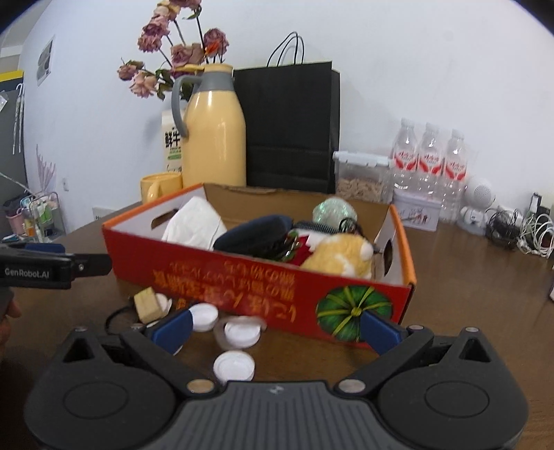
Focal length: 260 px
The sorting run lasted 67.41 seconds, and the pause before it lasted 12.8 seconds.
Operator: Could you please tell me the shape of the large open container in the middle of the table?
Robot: It is rectangular.
Operator: How far from the camera would you say the pale green ball located at (334,210) is? In mm, please. Format: JSON
Robot: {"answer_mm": 336}
Operator: distance from the white cloth located at (194,223) to the dark blue pouch located at (252,235)? In mm, please. Format: JSON
Robot: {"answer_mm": 119}
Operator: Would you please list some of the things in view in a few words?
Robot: Box, jug, flowers, bag, bottles, mug
Operator: Based on this photo, what's the distance between the tin located at (415,210) and the pale green ball located at (334,210)? In mm, please. Format: JSON
Robot: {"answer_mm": 234}
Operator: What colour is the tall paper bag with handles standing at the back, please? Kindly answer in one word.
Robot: Black
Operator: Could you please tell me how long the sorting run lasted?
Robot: The sorting run lasted 67.41 seconds.
